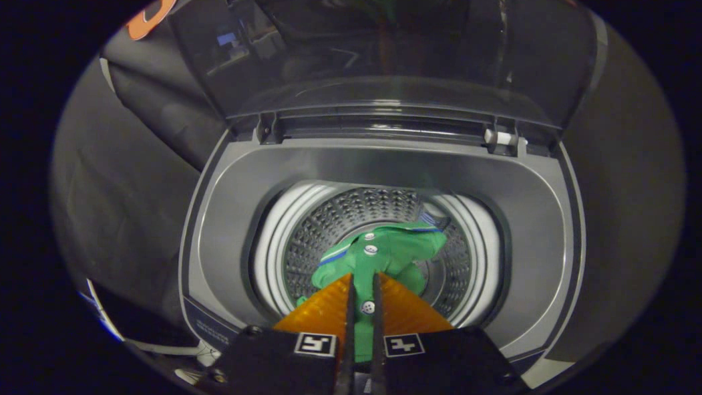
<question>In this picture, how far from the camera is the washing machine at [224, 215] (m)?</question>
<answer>0.20 meters.</answer>
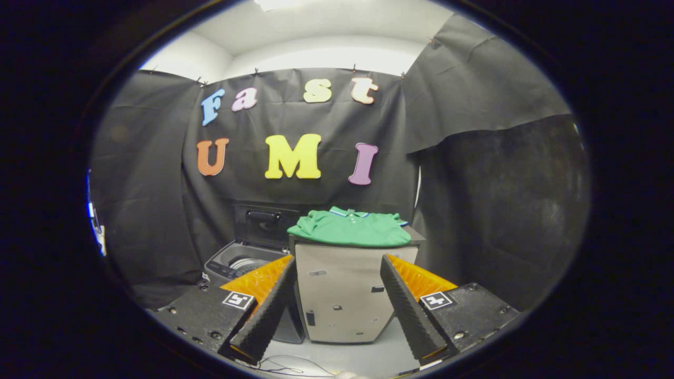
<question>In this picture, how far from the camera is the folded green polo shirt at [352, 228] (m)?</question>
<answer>0.53 meters.</answer>
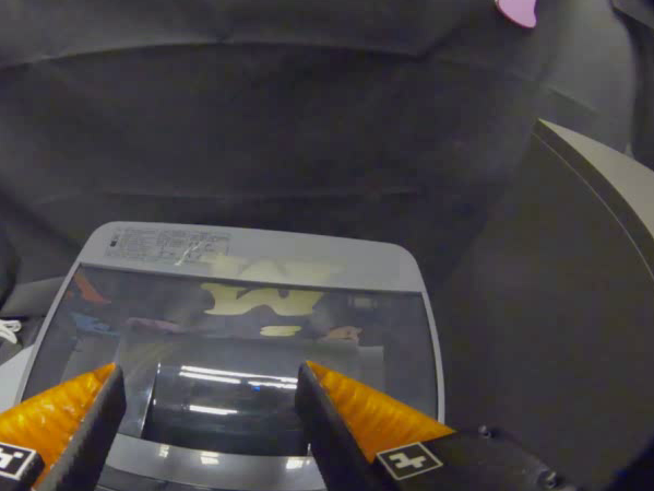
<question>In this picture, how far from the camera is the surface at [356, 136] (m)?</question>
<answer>0.59 meters.</answer>
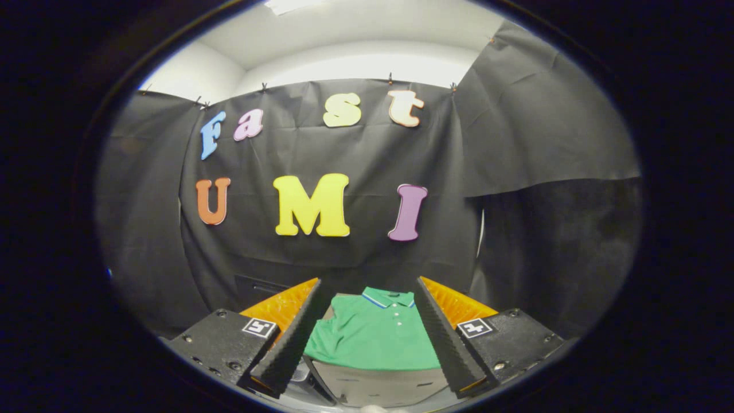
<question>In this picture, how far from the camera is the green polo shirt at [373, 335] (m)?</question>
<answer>0.29 meters.</answer>
